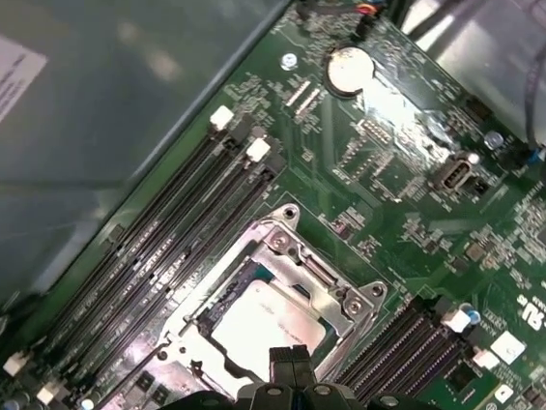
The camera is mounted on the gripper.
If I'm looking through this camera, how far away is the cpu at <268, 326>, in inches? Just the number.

6.9

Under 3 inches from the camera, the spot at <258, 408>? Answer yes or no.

No

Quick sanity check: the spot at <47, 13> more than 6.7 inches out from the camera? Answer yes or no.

No

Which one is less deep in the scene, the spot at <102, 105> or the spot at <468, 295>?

spot at <102, 105>

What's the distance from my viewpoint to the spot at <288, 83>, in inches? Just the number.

7.0

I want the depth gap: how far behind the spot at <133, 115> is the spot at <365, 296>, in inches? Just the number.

1.9

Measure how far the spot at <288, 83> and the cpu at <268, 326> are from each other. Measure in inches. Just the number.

4.4

